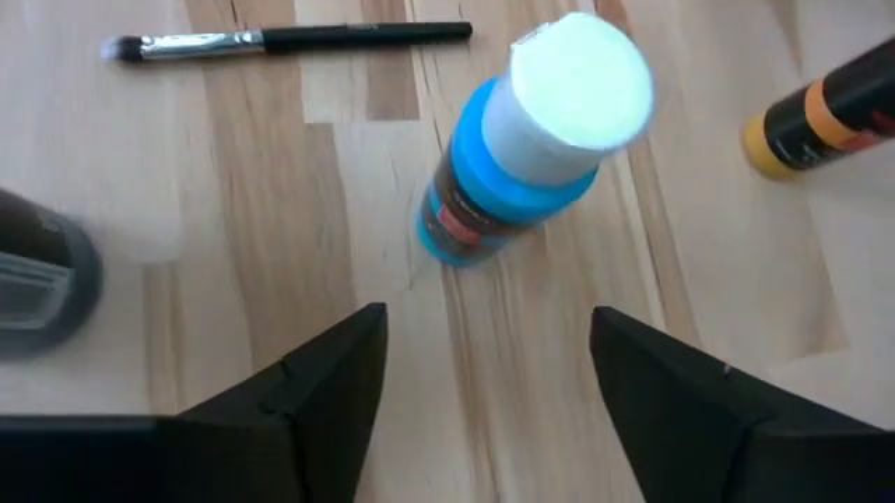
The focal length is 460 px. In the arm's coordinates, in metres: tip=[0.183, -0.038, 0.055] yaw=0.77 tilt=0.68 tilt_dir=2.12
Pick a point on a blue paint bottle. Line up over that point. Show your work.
Blue paint bottle: pixel (551, 116)
Going straight down, the gripper lands at: (450, 357)
Gap right in the image ≈ 0.000 m
Gap up in the image ≈ 0.032 m
Image right, in the arm's axes = (cos(yaw), sin(yaw)) = (cos(0.77), sin(0.77)) = (0.718, 0.696)
Image up, in the arm's axes = (-sin(yaw), cos(yaw)) = (-0.696, 0.718)
Move = gap right · image right + gap up · image up = 0.000 · (0.718, 0.696) + 0.032 · (-0.696, 0.718) = (-0.022, 0.023) m
New position = tip + move = (0.183, -0.038) + (-0.022, 0.023) = (0.161, -0.015) m
Length of the move = √((-0.022)² + 0.023²) = 0.032 m
Lined up to begin with (within 0.02 m)? 0.032 ≥ 0.02, so no
